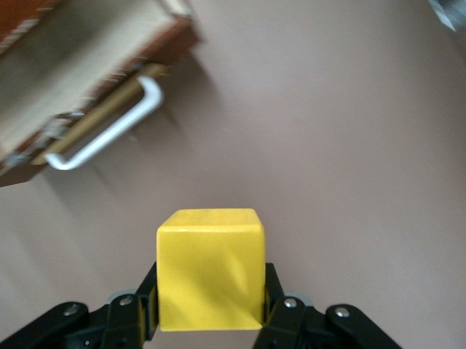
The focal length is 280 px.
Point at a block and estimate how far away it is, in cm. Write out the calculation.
Location: (211, 249)
Endpoints: (157, 270), (264, 268)
Size in the image = sqrt((264 - 157)^2 + (270 - 268)^2) = 107 px
Actual size ≈ 5.2 cm
Depth = focal length * actual size / size in the image = 280 * 5.2 / 107 = 13.6 cm
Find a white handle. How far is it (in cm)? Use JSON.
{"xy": [153, 98], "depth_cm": 33.4}
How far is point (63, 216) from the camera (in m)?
0.525
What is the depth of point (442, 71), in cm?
43.6
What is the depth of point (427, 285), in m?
0.476
